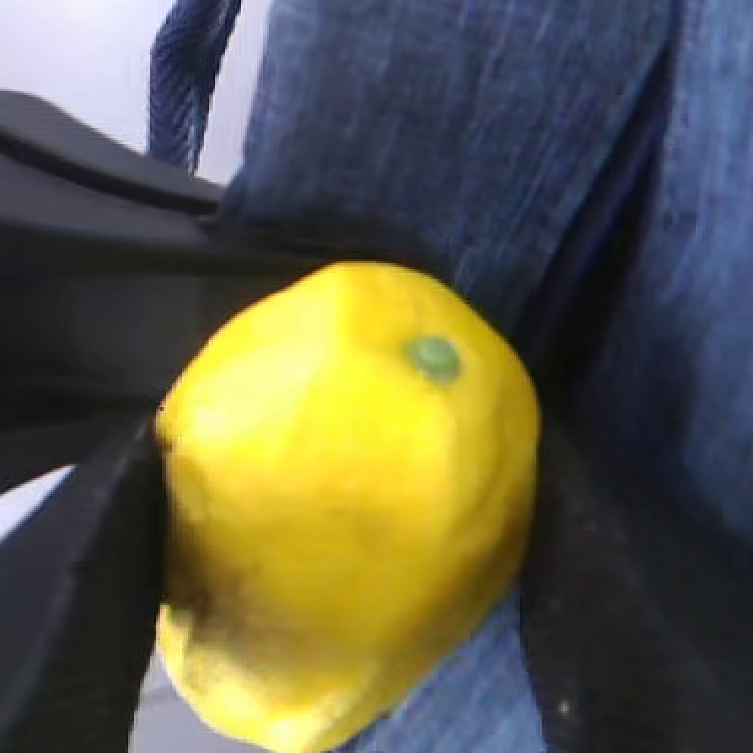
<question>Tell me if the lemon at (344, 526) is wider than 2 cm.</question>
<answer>Yes.</answer>
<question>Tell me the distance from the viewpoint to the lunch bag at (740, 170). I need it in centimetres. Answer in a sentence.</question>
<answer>It's roughly 10.2 cm from the lens.</answer>
